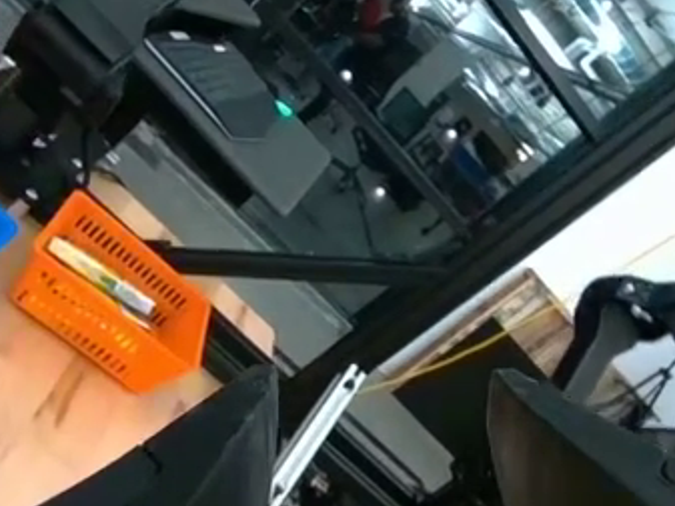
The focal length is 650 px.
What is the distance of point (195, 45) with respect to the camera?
109.6 centimetres

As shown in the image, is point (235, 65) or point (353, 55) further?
point (353, 55)

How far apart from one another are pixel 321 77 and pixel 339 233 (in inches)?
35.45

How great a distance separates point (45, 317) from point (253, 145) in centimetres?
61.9

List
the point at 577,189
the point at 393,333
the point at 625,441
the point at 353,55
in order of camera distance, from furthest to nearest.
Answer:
the point at 353,55 > the point at 393,333 > the point at 577,189 > the point at 625,441

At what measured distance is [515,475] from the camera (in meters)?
0.093

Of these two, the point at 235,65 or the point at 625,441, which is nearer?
the point at 625,441

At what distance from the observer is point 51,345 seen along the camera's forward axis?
48.0 centimetres

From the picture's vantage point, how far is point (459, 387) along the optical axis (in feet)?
11.873

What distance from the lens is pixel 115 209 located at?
689 millimetres

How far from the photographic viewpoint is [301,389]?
643 millimetres

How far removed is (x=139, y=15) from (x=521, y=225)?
370 millimetres

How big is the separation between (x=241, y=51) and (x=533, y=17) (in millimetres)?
2332

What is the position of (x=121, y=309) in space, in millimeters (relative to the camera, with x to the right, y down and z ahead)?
(-181, 47, 534)

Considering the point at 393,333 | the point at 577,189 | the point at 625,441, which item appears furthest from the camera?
the point at 393,333

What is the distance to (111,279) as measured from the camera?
53.5cm

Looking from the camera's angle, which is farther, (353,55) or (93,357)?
(353,55)

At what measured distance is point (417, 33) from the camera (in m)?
3.477

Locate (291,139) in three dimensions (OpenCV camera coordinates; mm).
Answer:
(-93, -226, 1300)

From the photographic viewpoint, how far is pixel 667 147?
1.797 feet

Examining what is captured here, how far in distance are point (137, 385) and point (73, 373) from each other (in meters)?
0.052

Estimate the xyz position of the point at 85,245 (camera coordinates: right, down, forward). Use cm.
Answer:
(-21.8, -0.7, 55.3)

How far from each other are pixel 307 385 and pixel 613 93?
3193 mm
